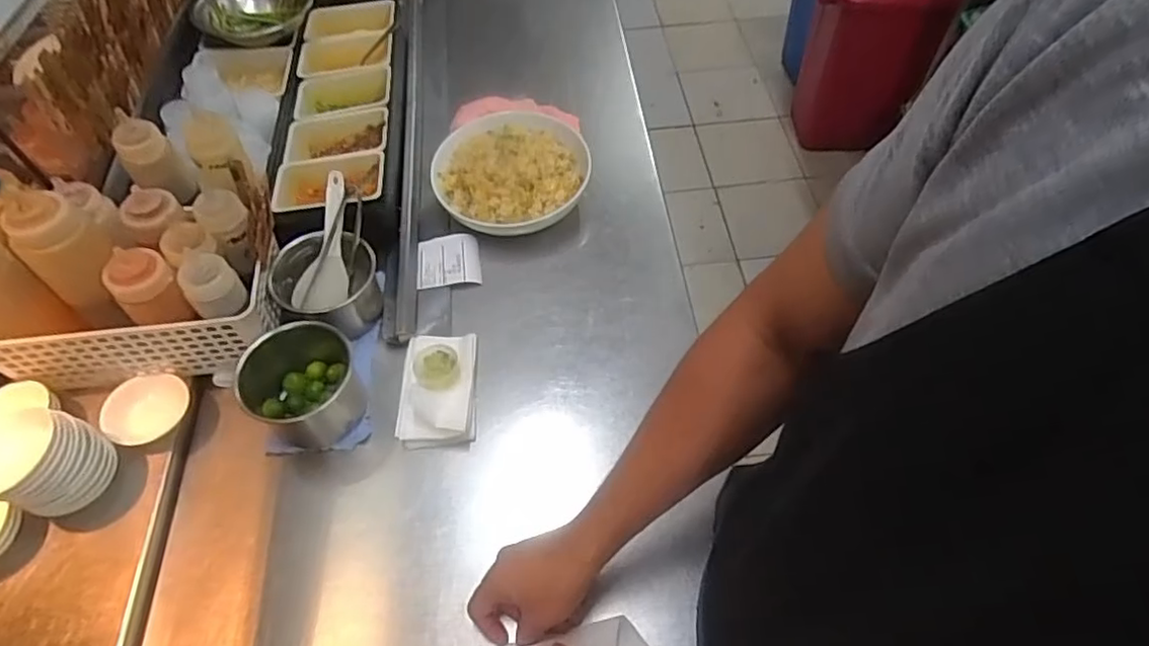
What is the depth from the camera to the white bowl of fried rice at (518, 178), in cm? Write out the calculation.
Edges: (430, 173), (591, 173)
Physical span across the view ≈ 22.0 cm
Span in pixels = 591 − 430 = 161 px
Focal length ≈ 650 px
Depth = focal length × physical span / span in pixels = 650 × 22.0 / 161 = 88.8 cm
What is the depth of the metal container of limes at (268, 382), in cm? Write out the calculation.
Edges: (232, 388), (364, 388)
Physical span across the view ≈ 14.5 cm
Span in pixels = 364 − 232 = 132 px
Depth = focal length × physical span / span in pixels = 650 × 14.5 / 132 = 71.4 cm
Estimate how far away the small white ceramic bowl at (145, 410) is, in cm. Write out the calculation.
Edges: (100, 408), (188, 408)
Physical span across the view ≈ 9.7 cm
Span in pixels = 188 − 100 = 88 px
Depth = focal length × physical span / span in pixels = 650 × 9.7 / 88 = 71.6 cm
